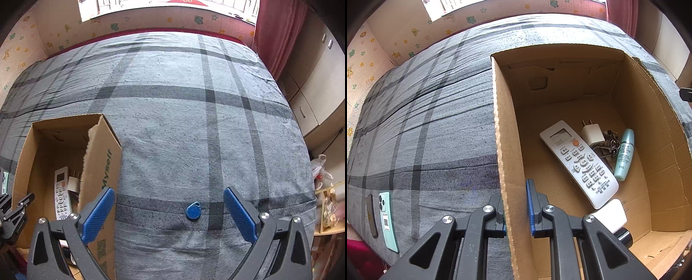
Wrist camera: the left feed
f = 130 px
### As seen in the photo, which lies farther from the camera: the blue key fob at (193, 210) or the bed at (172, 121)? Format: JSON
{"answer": "bed"}

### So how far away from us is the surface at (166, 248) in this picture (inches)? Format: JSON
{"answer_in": 7.3}

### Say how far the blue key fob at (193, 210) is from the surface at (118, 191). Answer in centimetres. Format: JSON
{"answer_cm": 14.2}

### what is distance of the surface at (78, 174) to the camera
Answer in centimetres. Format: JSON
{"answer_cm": 23.7}

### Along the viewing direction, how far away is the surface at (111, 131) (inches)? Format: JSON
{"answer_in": 8.0}

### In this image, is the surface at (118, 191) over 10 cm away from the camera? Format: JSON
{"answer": true}

